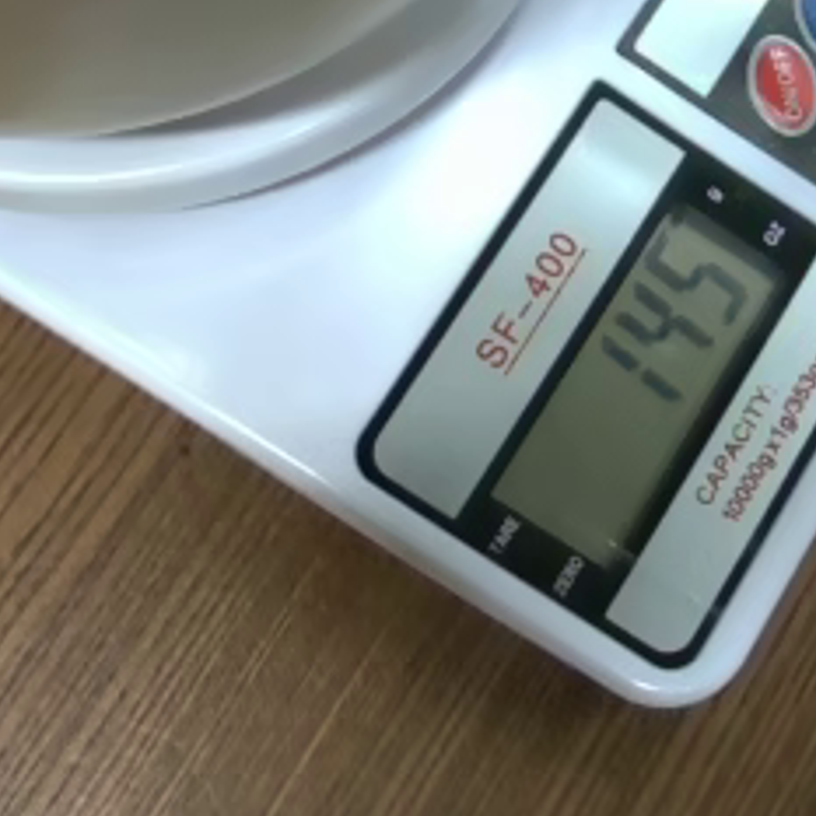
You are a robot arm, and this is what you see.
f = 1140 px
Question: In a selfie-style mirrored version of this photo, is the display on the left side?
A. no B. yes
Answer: B.

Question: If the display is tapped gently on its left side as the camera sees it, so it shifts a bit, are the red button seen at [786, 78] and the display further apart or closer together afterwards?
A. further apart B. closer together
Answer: B.

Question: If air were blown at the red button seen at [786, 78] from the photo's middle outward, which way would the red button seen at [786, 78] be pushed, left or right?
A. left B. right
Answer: B.

